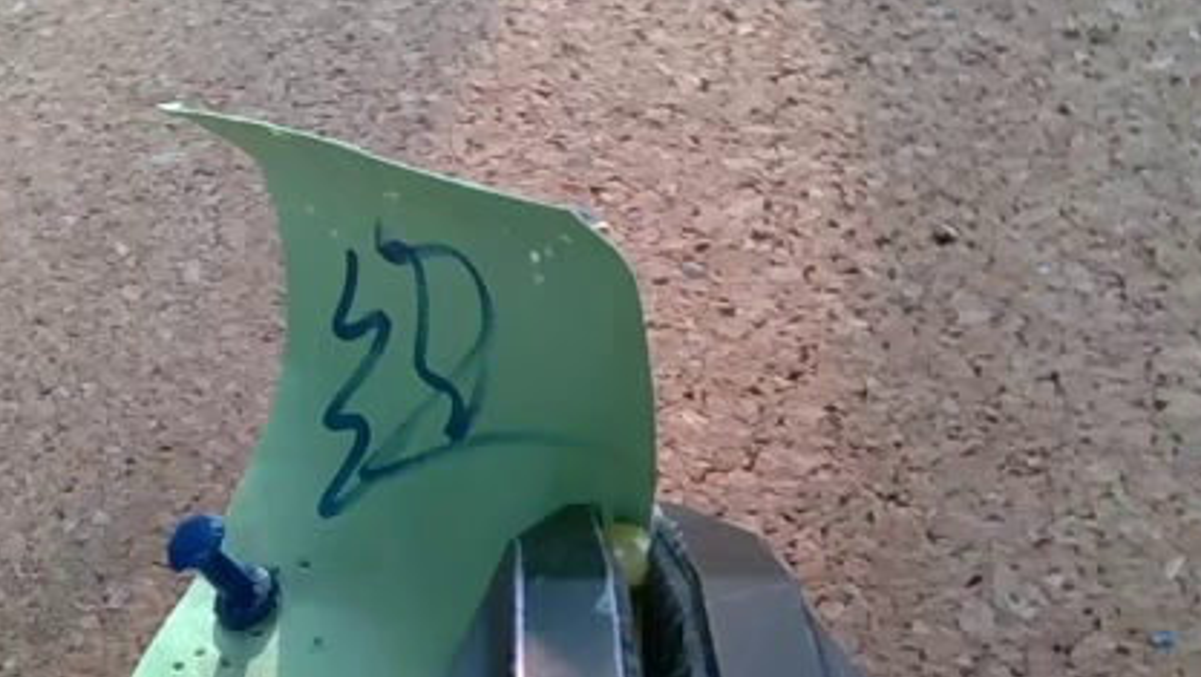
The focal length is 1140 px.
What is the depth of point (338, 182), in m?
0.110
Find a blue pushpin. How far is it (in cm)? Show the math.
Location: (228, 574)
Opposite edges: (179, 523), (266, 619)
Size in the image = sqrt((266 - 179)^2 + (619 - 523)^2) = 130 px
Actual size: about 1.4 cm
Distance from the camera = focal length * actual size / size in the image = 1140 * 1.4 / 130 = 12.3 cm
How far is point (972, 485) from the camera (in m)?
0.107
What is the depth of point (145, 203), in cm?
15.9
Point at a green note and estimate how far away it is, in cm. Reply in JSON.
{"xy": [413, 465], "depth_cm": 11.4}
